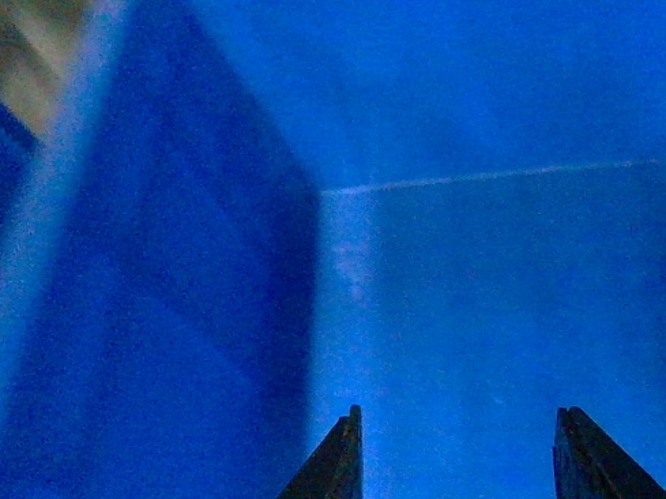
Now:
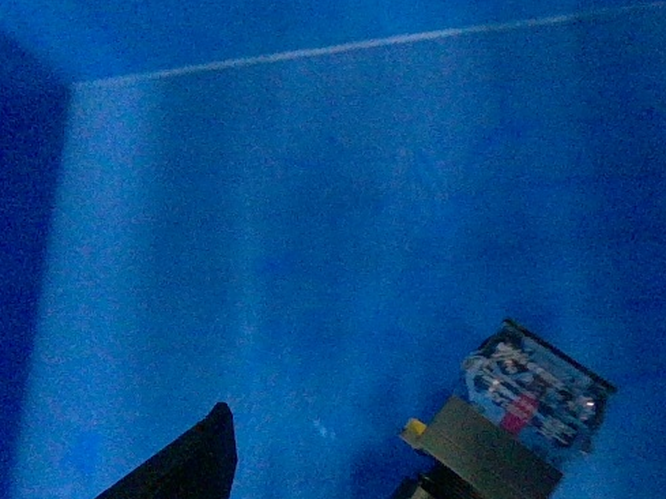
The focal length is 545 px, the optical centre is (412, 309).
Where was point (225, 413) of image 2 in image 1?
on the gripper
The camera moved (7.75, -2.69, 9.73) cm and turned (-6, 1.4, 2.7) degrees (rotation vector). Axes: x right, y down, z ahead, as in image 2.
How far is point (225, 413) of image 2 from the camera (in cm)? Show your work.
Same point in image 1: it moves with the camera, so can't triangulate
Depth ≈ 9.4 cm
